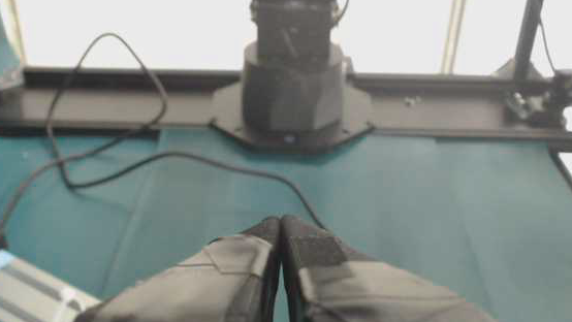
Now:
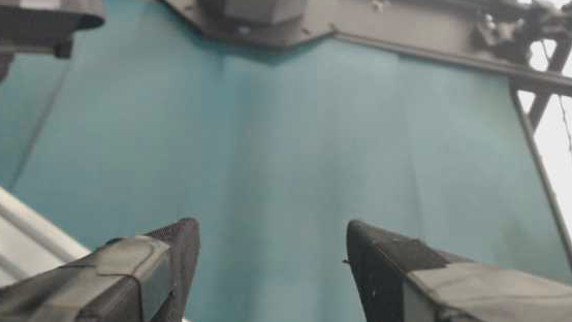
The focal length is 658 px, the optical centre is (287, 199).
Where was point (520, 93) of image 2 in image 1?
[562, 154]
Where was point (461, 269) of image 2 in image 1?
moved
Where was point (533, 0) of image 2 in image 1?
[555, 71]
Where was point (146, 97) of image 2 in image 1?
[209, 206]
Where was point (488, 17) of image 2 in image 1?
[517, 95]
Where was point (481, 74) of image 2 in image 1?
[519, 143]
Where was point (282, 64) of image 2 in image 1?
[328, 162]
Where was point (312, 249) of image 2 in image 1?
hidden
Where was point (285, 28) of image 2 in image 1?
[326, 131]
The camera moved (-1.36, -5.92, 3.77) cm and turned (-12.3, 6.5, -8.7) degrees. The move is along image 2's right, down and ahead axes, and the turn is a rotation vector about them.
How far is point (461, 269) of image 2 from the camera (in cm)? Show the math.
Match in image 1: it moved, so can't triangulate
Depth: about 11.6 cm
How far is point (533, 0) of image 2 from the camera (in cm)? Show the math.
Match in image 1: (555, 71)
Lens distortion: small
Corrected for the turn = (555, 71) rotated by (12.3, -6.5, 8.7) degrees = (512, -37)
Shift in y = -37 - 0 = -37 px
Pixels from centre = -37 - 199 = -236 px
Depth = (focal length * move down - pixels from centre * move ahead) / shift = (658 * (-5.92) - (-236) * 3.77) / (-37) = (-3895.36 - (-889.72)) / (-37) = -3005.64 / (-37) = 81.2 cm
